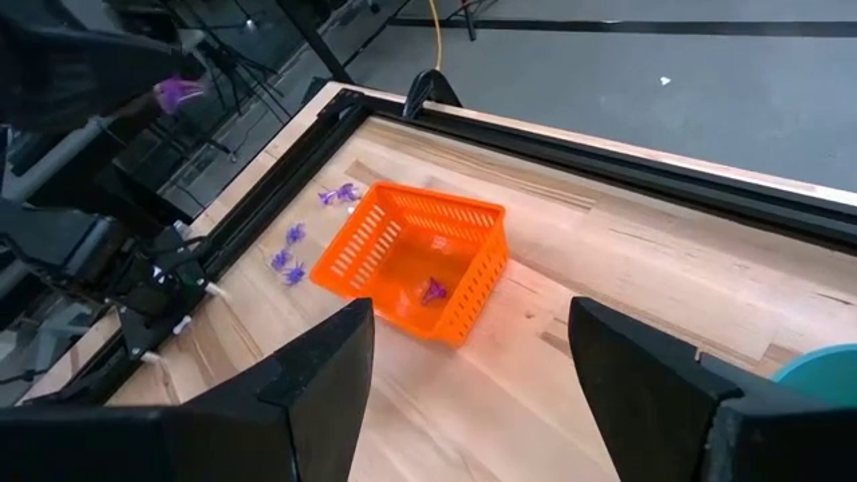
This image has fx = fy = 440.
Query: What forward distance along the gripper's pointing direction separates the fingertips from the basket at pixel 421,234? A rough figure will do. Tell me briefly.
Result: Still 302 mm.
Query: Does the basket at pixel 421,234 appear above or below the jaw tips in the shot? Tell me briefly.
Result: In the shot, the basket at pixel 421,234 is above the jaw tips.
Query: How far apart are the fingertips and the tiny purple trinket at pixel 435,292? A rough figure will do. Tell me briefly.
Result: 269 mm.
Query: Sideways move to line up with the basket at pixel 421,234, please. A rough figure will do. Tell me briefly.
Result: Estimate: 26 mm to the left.
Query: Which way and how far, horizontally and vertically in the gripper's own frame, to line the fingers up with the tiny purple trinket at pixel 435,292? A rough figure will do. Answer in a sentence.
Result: It's 12 mm to the left and 119 mm down in the gripper's frame.
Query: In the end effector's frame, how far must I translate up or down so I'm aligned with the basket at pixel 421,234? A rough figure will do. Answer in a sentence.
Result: For the arm to point straight at the basket at pixel 421,234, its up/down shift in the tool frame is 88 mm down.
